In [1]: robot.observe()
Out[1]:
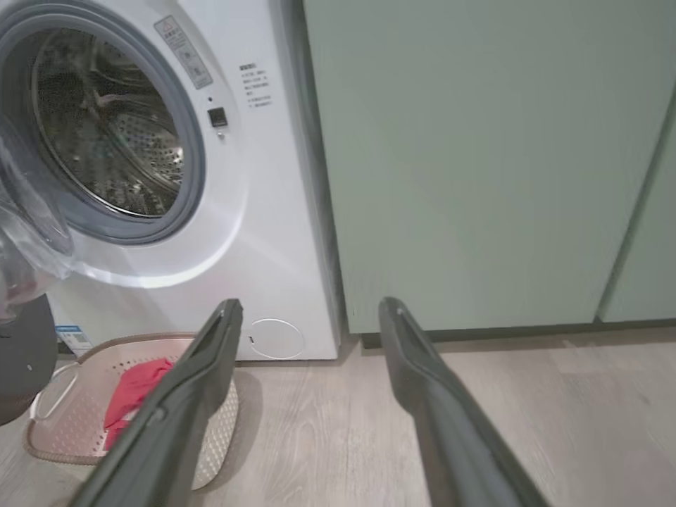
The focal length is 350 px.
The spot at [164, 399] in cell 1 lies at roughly 6.8 centimeters from the camera.
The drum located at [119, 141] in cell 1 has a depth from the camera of 59.7 centimeters.
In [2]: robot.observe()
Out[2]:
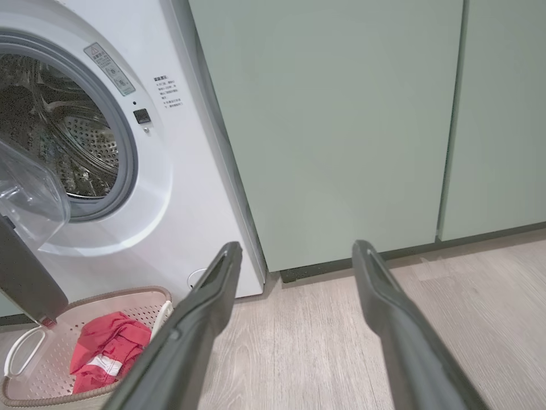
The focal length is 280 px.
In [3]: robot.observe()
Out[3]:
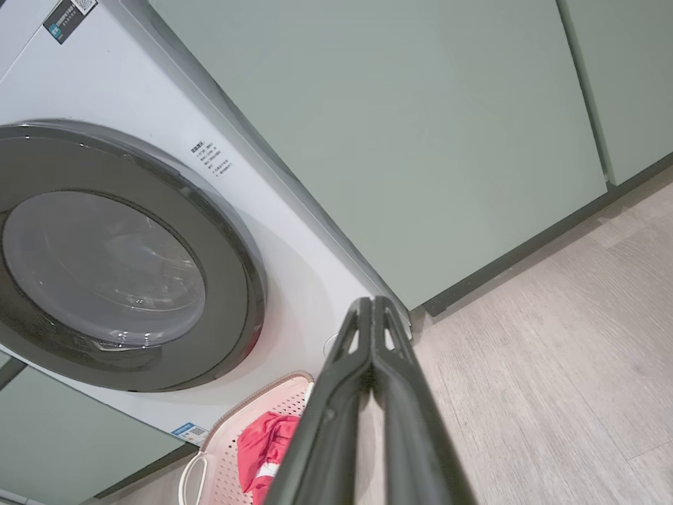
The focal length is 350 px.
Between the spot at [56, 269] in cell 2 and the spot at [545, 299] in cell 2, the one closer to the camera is the spot at [545, 299] in cell 2.
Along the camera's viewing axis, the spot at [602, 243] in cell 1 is 54.0 centimeters out.
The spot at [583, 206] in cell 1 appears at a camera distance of 51.1 centimeters.
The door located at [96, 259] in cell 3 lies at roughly 61.7 centimeters from the camera.
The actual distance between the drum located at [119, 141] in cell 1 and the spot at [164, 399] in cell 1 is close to 67.8 centimeters.
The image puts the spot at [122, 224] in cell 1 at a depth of 58.1 centimeters.
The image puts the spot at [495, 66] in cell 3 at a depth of 47.4 centimeters.
